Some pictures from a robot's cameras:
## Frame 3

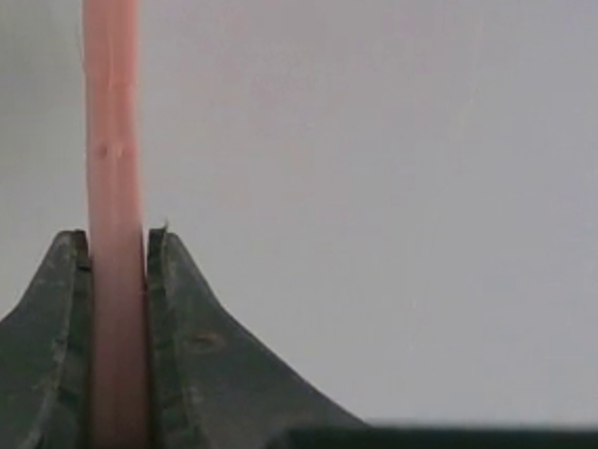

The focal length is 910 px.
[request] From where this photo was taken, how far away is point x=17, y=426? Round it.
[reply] 7 cm
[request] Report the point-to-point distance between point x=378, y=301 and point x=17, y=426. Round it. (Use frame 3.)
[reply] 28 cm
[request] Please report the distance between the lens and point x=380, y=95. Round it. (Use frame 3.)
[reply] 34 cm
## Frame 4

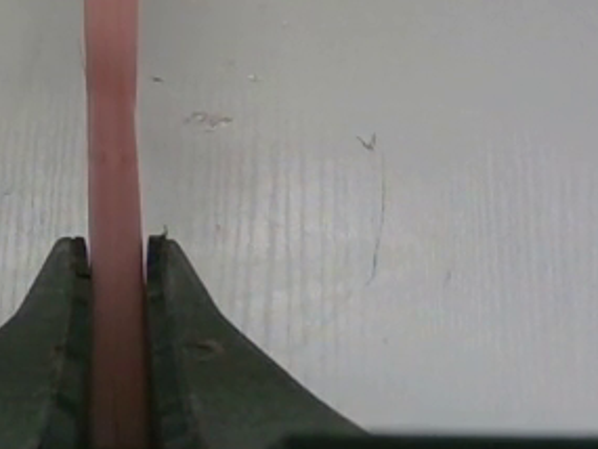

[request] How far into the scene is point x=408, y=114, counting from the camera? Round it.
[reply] 35 cm
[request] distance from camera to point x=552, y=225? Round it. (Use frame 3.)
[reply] 35 cm
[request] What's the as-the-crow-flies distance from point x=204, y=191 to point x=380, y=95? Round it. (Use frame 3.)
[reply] 7 cm
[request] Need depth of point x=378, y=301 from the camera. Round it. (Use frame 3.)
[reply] 35 cm
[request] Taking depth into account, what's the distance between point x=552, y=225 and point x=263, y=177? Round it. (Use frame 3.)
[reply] 11 cm
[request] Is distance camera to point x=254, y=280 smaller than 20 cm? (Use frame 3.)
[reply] no
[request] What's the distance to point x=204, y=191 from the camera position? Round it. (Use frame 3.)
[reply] 34 cm
